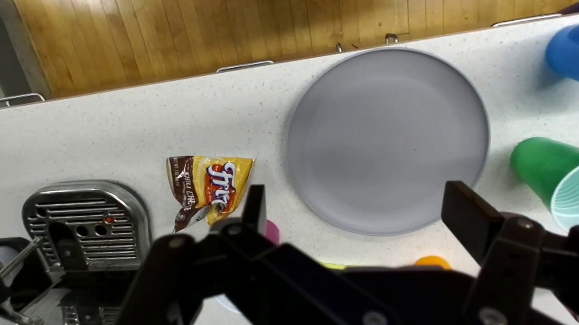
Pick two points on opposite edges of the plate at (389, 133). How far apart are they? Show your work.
Physical size ≈ 26.3 cm
Edges: (314, 211), (458, 70)
Size in pixels = √((458 − 314)² + (211 − 70)²) = 202 px
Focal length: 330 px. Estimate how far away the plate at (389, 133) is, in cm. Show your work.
Depth = focal length × physical size / size in pixels = 330 × 26.3 / 202 = 43.0 cm
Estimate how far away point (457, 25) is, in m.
1.180
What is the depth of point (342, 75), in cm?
42.4
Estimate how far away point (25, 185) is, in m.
0.530
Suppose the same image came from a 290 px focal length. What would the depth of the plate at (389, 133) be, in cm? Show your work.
Depth = focal length × physical size / size in pixels = 290 × 26.3 / 202 = 37.8 cm
